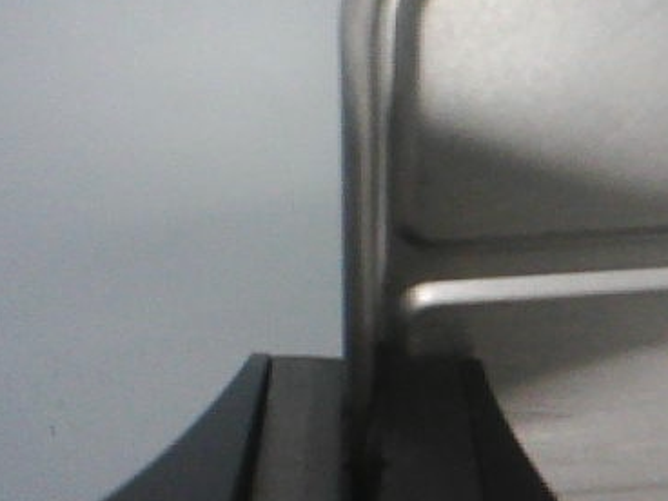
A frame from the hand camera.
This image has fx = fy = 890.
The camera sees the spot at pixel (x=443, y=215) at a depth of 12 cm.
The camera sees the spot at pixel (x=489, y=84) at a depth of 11 cm.
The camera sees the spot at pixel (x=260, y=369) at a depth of 11 cm.
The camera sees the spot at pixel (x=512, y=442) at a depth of 10 cm.
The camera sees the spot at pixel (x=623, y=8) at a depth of 11 cm.
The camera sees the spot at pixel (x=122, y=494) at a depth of 9 cm.
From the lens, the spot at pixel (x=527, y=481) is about 9 cm away.
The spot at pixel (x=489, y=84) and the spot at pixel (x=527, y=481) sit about 5 cm from each other.
